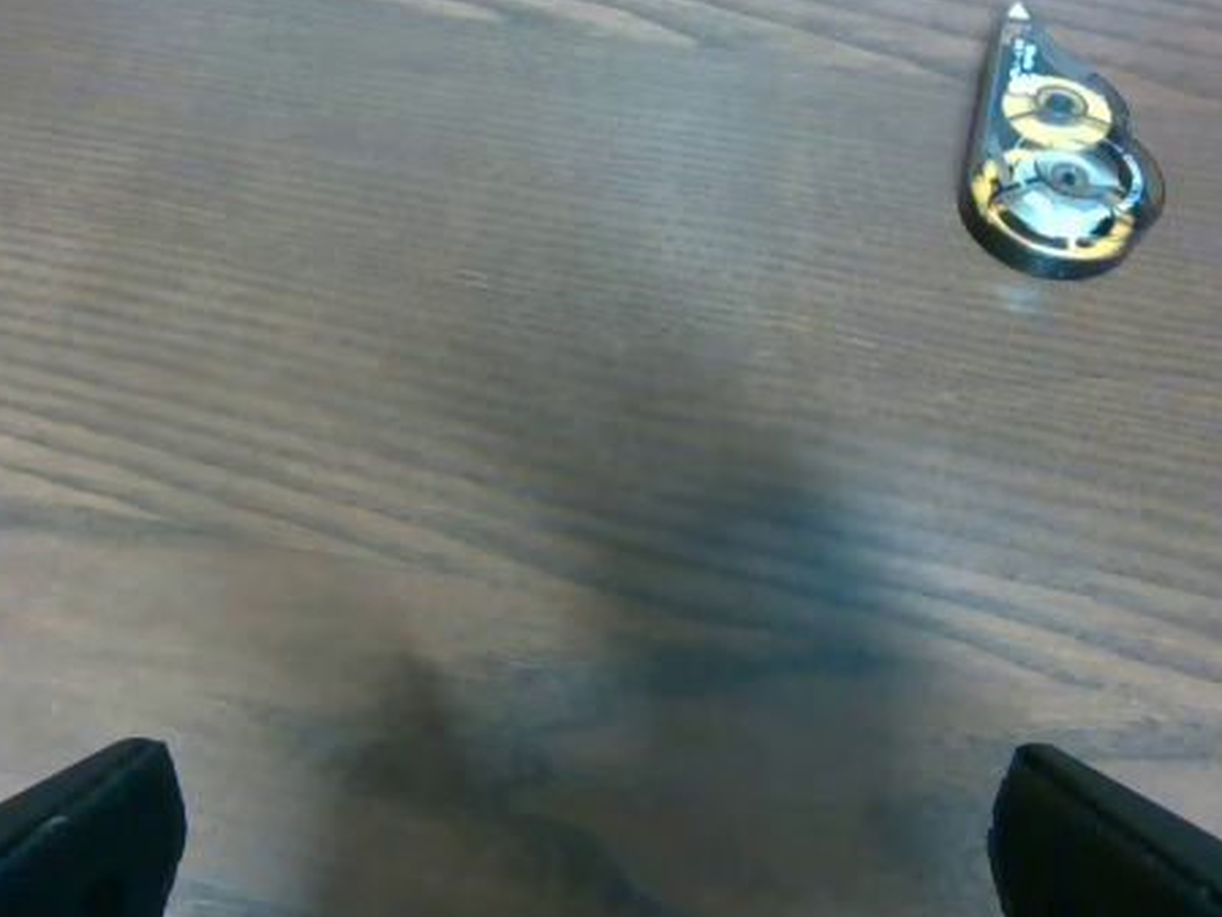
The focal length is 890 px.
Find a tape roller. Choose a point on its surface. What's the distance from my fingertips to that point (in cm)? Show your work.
Where the fingertips would meet: pixel (572, 790), depth ≈ 9.5 cm
Tape roller: pixel (1060, 180), depth ≈ 22.5 cm
Ahead = object depth - fingertip depth = 22.5 - 9.5 = 13.0 cm
Right of the fingertips ≈ 12.4 cm
Down from the fingertips ≈ -11.0 cm
Straight-line distance = √(ahead² + right² + down²) = √(13.0² + 12.4² + (-11.0)²) = 21.1 cm
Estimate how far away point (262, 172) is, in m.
0.244
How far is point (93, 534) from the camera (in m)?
0.194
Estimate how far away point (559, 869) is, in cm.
16.3
